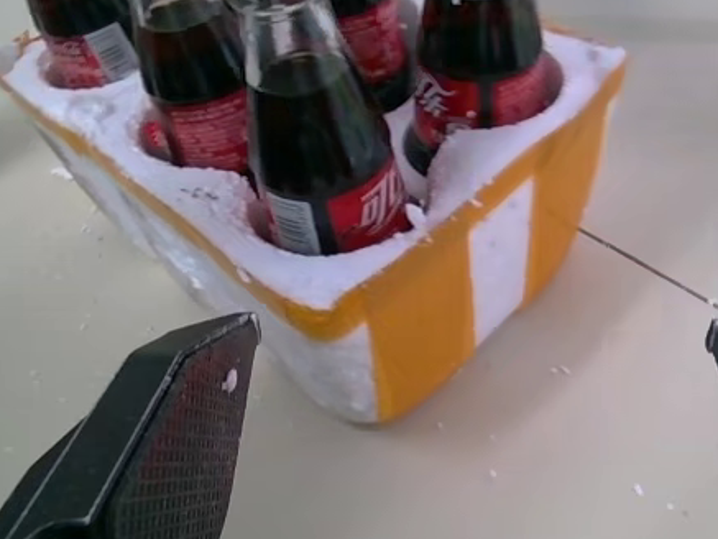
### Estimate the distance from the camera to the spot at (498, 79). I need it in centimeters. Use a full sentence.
From the viewpoint of this photo, the spot at (498, 79) is 23.0 centimeters away.

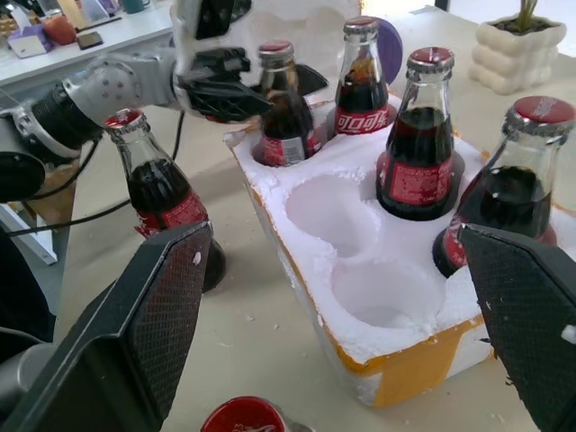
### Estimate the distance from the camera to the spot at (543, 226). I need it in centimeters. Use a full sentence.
From the viewpoint of this photo, the spot at (543, 226) is 19.9 centimeters away.

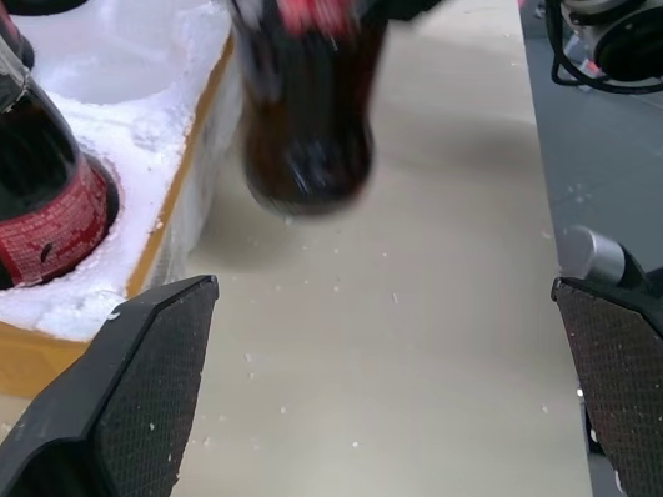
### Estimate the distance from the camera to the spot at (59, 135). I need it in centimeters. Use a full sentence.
From the viewpoint of this photo, the spot at (59, 135) is 14.8 centimeters away.

